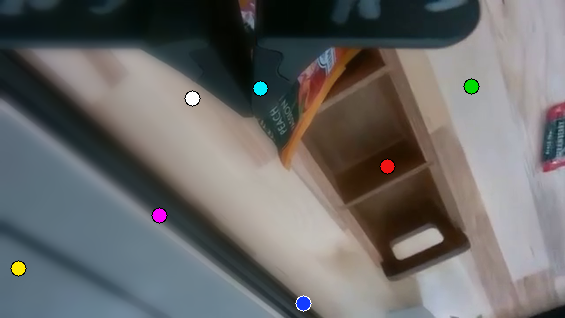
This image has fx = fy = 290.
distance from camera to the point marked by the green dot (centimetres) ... 21.8
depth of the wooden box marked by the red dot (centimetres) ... 21.3
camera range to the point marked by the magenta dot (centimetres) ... 24.4
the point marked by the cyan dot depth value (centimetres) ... 8.0
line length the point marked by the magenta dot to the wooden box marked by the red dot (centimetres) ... 19.1
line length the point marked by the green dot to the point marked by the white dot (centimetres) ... 21.1
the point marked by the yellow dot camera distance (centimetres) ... 142.2
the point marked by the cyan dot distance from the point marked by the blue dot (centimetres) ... 33.7
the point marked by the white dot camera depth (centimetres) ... 21.0
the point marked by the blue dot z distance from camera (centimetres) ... 35.0
